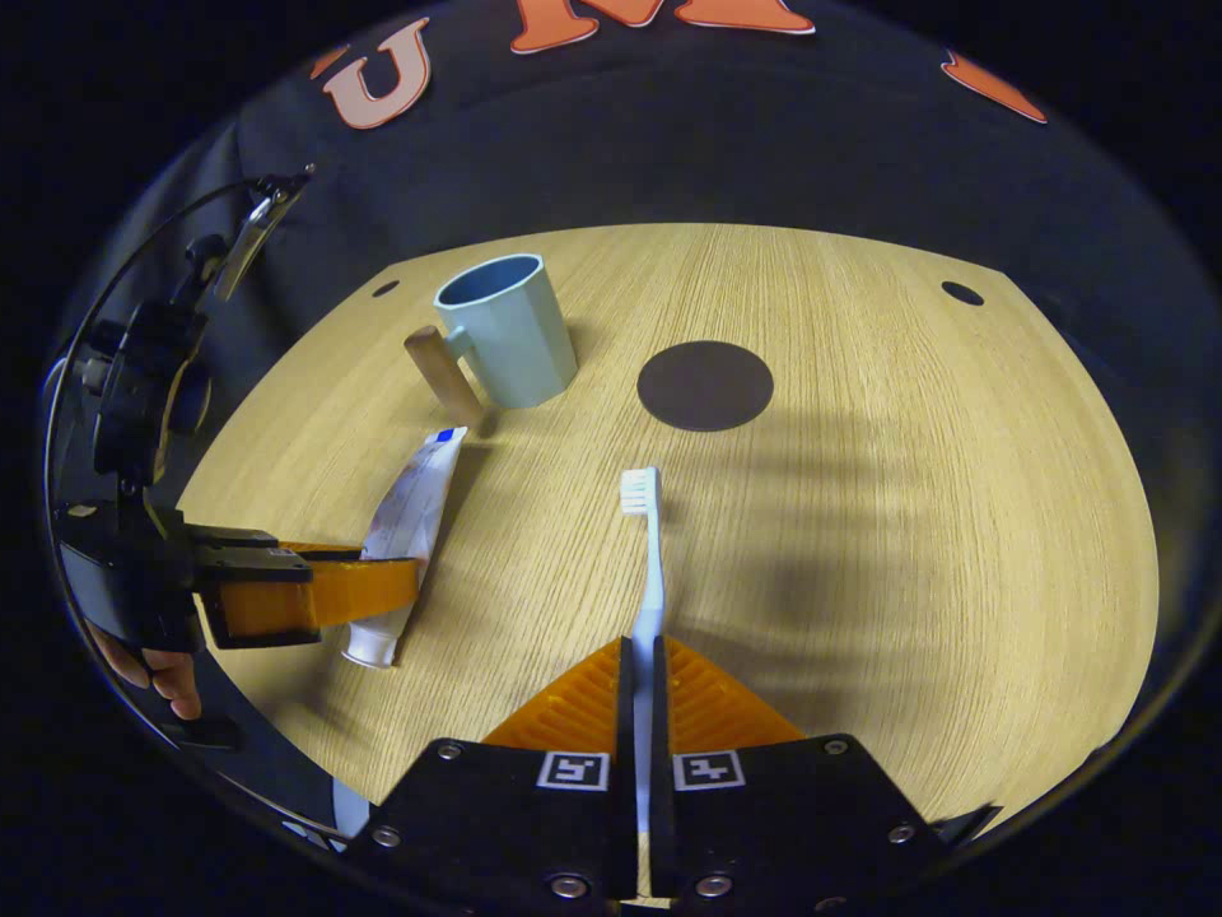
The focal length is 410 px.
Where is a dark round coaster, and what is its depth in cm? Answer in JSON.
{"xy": [703, 380], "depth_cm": 24.1}
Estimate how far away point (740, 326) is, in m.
0.271
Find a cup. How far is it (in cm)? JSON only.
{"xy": [494, 301], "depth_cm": 19.2}
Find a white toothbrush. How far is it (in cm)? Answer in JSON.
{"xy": [640, 482], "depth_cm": 17.9}
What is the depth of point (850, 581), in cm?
15.7
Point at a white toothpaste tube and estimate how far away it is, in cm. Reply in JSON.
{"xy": [404, 533], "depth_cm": 18.9}
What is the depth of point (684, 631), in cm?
15.8
